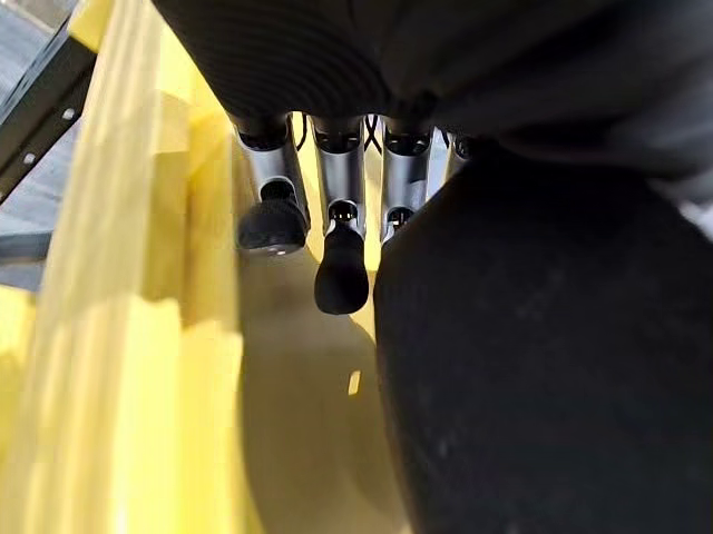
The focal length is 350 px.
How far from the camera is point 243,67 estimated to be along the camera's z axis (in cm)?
7.0

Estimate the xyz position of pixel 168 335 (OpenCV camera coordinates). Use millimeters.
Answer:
(-52, 13, 93)

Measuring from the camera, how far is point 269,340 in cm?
11.0

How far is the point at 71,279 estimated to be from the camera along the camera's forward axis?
10.5 centimetres

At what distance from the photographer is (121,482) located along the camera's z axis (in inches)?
2.89

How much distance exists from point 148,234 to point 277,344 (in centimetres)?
4.9

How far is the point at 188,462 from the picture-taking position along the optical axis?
0.279 ft

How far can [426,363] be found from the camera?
57 millimetres

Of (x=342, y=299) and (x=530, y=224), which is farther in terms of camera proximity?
(x=342, y=299)

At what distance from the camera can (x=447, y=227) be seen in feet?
0.202

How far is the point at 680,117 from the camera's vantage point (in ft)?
0.147

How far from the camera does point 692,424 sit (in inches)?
1.45

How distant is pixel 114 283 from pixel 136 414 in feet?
0.121

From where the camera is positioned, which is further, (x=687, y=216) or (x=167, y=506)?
(x=167, y=506)

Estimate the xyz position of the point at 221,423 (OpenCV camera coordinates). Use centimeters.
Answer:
(-3.7, 3.5, 9.1)

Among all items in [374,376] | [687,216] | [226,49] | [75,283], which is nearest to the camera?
[687,216]

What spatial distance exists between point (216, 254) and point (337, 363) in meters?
0.061

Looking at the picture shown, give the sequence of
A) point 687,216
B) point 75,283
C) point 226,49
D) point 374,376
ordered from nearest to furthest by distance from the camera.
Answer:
point 687,216 → point 226,49 → point 75,283 → point 374,376

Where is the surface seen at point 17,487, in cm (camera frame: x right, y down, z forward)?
(-8.8, 5.1, 8.7)

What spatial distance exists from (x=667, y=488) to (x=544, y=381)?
0.050 feet

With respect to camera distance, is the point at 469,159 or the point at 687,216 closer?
the point at 687,216

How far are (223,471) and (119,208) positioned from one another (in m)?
0.082

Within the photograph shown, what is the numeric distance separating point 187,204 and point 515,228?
0.101 m
